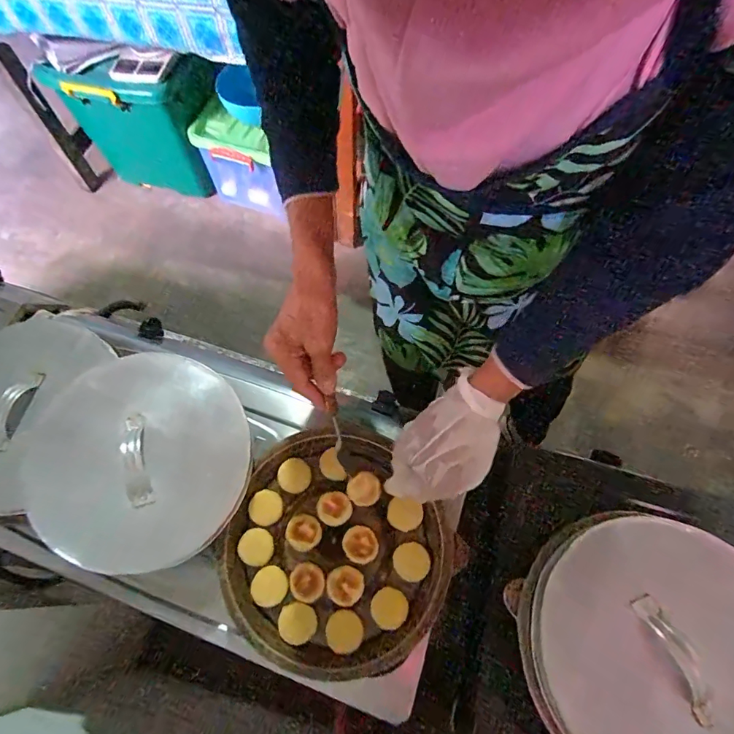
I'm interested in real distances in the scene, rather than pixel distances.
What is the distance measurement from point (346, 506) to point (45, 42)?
4.824 feet

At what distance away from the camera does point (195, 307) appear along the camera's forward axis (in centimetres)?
139.2

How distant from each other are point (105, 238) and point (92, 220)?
0.270 ft

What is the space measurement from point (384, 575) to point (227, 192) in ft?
4.458

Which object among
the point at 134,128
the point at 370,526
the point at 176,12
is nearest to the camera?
the point at 370,526

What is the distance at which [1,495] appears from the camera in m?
0.466

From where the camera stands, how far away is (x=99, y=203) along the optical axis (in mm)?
1483

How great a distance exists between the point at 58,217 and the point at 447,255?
59.48 inches

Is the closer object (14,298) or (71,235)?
(14,298)

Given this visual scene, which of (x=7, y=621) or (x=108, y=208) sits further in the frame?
(x=108, y=208)

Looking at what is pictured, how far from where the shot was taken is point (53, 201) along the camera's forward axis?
1.455 m

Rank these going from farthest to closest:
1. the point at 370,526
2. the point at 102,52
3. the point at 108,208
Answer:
the point at 108,208 > the point at 102,52 > the point at 370,526

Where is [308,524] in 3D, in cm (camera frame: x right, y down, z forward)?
(-6.9, 18.5, 50.1)

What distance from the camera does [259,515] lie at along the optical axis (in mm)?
513

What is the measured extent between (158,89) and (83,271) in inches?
24.24

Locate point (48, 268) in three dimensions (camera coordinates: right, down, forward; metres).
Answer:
(-1.018, -0.312, 1.344)

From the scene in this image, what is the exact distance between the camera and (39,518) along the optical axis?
45.5cm

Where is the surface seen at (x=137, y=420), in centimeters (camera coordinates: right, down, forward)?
(-26.8, 6.3, 49.3)

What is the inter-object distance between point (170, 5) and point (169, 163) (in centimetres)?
60.8

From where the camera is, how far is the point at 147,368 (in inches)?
21.42

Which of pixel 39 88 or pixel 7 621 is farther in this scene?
pixel 39 88

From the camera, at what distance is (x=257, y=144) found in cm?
126.2

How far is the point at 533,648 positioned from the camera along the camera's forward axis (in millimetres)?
439
